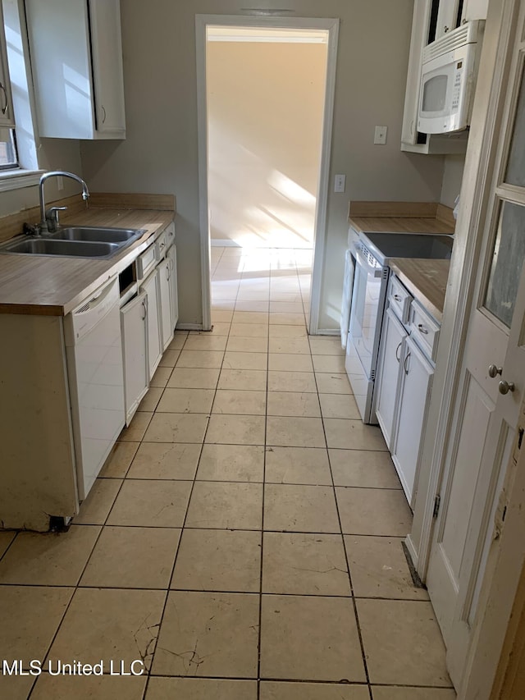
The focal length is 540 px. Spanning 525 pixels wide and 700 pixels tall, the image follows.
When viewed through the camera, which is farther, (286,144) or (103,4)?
(286,144)

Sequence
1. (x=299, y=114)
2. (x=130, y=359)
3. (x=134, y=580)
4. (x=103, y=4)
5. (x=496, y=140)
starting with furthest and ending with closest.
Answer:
(x=299, y=114) → (x=103, y=4) → (x=130, y=359) → (x=134, y=580) → (x=496, y=140)

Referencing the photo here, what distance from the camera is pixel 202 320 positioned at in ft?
13.8

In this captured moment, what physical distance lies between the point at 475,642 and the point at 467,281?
2.99 feet

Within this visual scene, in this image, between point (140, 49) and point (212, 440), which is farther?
point (140, 49)

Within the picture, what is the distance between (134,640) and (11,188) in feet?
7.17

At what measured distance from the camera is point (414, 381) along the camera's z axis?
2125mm

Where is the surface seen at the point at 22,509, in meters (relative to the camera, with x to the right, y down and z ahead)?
(-0.90, 0.60, 2.04)

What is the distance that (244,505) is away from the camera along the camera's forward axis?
7.36 ft

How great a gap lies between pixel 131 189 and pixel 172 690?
3.22 metres

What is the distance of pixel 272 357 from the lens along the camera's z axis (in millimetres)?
3752

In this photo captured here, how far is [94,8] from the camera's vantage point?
2.99 meters

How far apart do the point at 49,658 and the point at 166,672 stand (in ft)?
1.14

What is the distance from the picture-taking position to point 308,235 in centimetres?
735

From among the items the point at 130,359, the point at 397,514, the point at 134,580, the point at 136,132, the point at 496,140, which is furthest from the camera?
the point at 136,132

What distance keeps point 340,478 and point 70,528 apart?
3.79 feet

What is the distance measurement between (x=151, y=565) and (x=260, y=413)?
48.2 inches

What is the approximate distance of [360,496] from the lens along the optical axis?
91.6 inches

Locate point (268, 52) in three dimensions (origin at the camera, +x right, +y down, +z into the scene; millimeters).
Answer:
(75, -3611, 6578)

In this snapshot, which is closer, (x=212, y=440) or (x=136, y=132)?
(x=212, y=440)

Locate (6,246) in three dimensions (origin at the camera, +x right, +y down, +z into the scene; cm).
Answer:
(-122, -49, 258)

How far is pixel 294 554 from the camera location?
1987 millimetres

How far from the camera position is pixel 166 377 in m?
3.41
